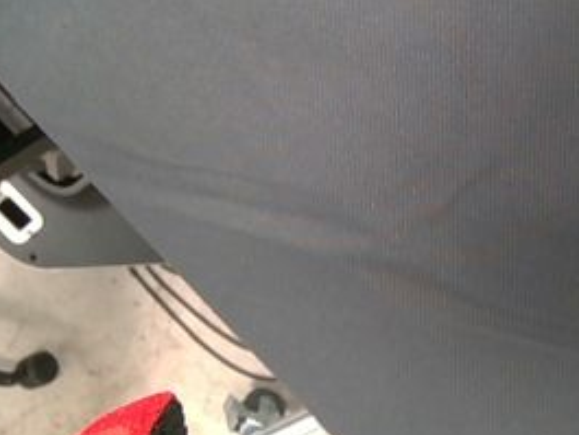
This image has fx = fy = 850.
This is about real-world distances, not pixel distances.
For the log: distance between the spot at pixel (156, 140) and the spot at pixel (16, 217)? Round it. 0.83 m
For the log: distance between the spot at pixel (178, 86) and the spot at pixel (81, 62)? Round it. 0.03 m
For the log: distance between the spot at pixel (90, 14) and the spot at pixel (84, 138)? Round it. 0.04 m
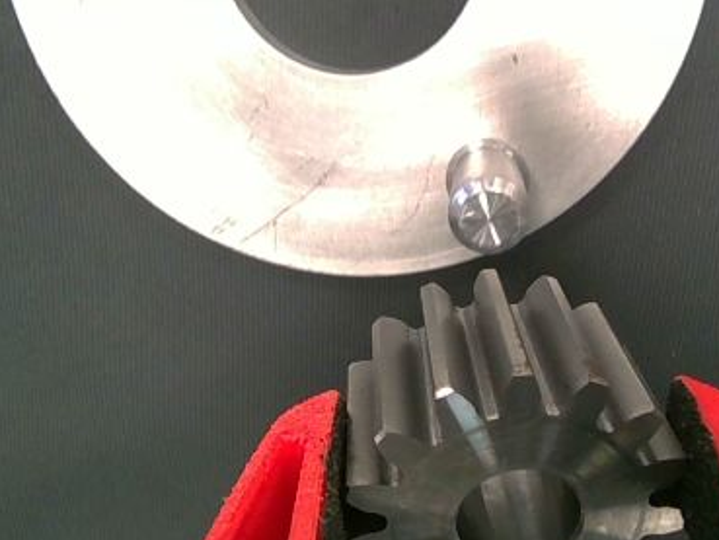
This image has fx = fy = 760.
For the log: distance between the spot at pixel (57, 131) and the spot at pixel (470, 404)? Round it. 0.13 m
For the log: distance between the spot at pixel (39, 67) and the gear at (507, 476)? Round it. 0.13 m
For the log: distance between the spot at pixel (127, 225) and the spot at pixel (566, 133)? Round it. 0.10 m
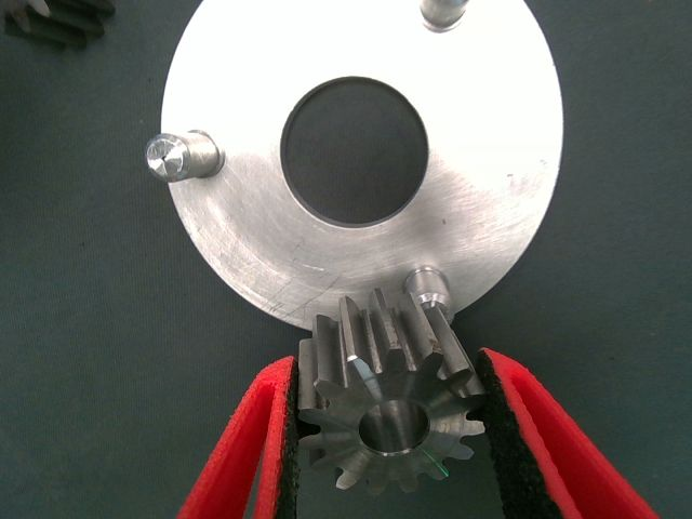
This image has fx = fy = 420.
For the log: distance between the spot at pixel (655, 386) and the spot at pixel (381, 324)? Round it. 0.14 m
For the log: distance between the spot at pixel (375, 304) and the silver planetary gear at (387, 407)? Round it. 0.02 m
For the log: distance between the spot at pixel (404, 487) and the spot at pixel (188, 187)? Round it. 0.12 m
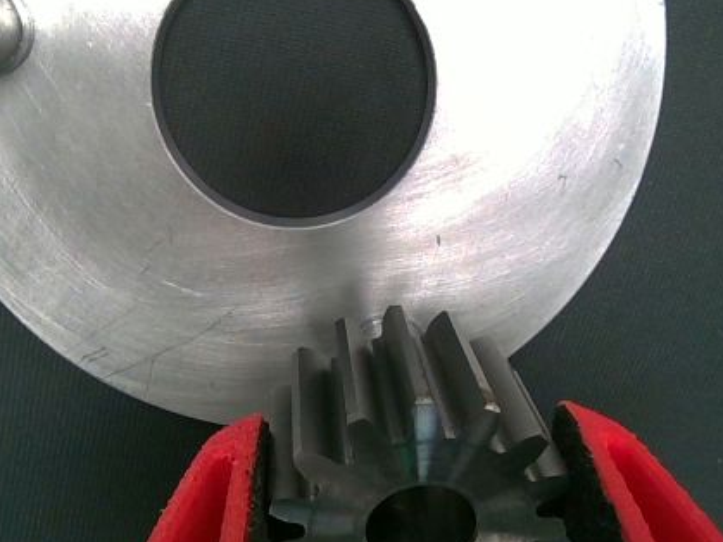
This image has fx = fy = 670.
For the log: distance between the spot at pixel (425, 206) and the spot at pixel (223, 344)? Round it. 0.05 m
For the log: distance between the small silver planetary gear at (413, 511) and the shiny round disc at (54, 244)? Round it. 0.08 m
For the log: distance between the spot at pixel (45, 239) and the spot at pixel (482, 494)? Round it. 0.09 m
